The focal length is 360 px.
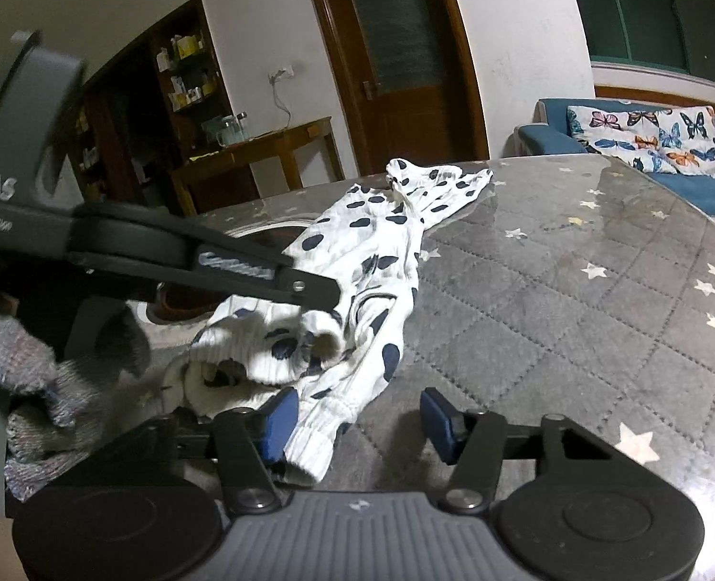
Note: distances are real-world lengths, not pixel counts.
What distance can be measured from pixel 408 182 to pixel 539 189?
0.174 m

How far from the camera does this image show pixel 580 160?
0.491 meters

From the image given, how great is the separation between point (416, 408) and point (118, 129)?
391.6 cm

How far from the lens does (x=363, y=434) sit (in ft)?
0.515

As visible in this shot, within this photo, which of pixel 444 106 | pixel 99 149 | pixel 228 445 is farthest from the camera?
pixel 99 149

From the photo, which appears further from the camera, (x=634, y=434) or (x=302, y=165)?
(x=302, y=165)

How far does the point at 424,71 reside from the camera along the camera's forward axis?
201.5cm

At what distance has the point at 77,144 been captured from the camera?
267.3 cm

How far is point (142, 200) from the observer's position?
312.0cm

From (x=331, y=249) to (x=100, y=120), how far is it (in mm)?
3788

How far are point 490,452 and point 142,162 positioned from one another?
4103 mm

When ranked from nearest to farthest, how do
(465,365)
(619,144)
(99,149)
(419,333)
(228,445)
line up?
(228,445) → (465,365) → (419,333) → (619,144) → (99,149)

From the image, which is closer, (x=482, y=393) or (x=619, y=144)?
(x=482, y=393)

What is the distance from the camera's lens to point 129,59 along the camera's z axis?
2160 millimetres

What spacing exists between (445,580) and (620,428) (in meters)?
0.135

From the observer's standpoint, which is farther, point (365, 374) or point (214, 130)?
point (214, 130)

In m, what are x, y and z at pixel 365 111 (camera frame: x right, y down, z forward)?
(0.053, -1.214, 2.174)

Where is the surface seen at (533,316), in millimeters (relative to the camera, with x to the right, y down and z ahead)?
(108, 15, 198)

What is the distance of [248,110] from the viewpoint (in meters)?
2.198

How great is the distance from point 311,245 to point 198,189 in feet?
9.042

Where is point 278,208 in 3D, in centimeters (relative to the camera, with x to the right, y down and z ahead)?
(-14.0, -14.6, 60.4)

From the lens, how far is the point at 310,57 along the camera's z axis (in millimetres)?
1922

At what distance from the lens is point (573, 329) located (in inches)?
7.00
